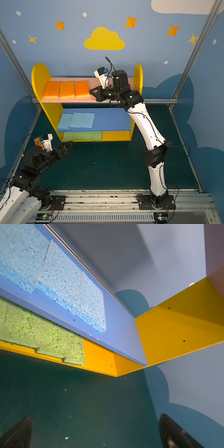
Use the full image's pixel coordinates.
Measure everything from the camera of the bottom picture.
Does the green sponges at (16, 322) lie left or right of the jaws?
Left!

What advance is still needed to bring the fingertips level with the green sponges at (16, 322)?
18.2 centimetres ahead.

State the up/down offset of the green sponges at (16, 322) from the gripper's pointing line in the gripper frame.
Move 1.8 centimetres up.

